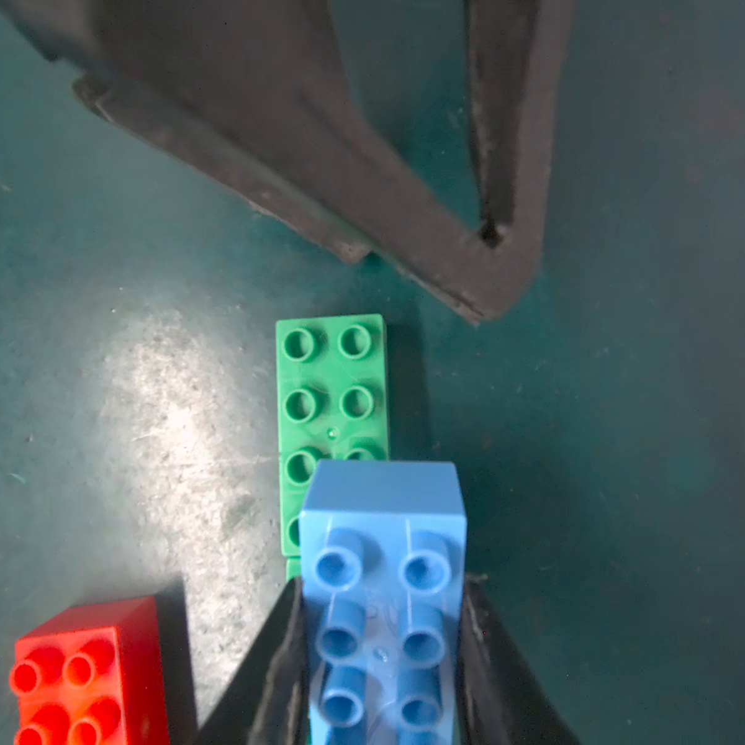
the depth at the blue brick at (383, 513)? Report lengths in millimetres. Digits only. 78
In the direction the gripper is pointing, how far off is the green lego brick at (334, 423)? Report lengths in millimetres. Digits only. 41
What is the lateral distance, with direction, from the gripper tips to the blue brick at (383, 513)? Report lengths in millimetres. 1 to the left
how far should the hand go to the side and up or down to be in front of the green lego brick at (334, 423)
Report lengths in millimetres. 14 to the left, 20 up
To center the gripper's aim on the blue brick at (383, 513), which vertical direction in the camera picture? up
